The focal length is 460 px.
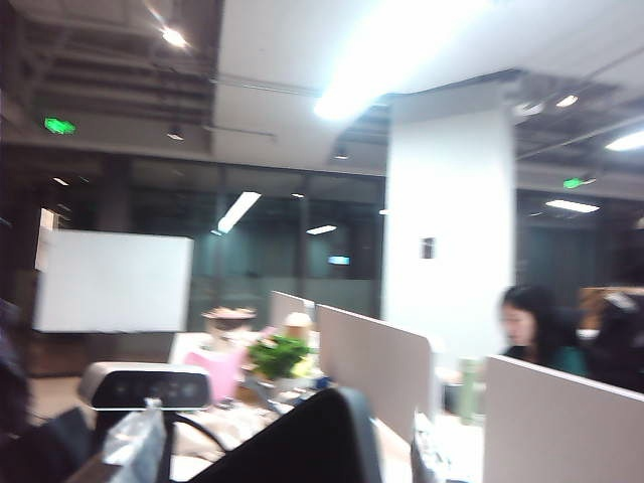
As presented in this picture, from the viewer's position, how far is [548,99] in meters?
4.11

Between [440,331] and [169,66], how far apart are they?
132.56 inches

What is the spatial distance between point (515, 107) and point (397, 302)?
81.07 inches

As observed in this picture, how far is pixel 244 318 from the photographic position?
97.51 inches

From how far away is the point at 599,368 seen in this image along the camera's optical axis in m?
1.90

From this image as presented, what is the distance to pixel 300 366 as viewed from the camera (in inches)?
65.62

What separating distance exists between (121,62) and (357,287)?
339.7cm

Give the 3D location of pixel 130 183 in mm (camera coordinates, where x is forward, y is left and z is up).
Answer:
(5177, 2227, 635)

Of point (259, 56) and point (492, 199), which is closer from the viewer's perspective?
point (259, 56)

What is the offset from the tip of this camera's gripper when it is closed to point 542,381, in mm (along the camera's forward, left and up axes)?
(721, -390, -215)

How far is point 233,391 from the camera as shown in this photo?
5.439 feet

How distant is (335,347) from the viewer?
198.6cm

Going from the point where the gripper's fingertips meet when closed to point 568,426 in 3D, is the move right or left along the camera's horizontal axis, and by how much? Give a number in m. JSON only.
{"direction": "right", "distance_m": 0.404}

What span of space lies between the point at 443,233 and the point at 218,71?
232.4cm

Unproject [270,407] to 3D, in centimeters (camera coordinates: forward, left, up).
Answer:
(126.7, 16.0, -46.1)

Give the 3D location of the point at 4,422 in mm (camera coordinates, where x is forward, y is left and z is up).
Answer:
(1252, 889, -501)

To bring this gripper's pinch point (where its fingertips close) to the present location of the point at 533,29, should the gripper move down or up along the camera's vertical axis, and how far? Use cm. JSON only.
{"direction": "up", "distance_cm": 149.2}

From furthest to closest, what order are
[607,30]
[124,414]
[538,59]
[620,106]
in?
[620,106] → [538,59] → [607,30] → [124,414]

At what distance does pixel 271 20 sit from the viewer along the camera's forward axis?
120.53 inches

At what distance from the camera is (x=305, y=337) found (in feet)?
7.57

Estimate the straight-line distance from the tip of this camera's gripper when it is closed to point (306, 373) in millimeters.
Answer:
1649

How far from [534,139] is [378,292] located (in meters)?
2.46

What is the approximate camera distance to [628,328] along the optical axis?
2.98 meters

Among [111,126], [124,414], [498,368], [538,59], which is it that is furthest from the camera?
[111,126]

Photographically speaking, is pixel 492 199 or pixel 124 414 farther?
pixel 492 199

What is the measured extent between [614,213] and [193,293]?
16.964ft
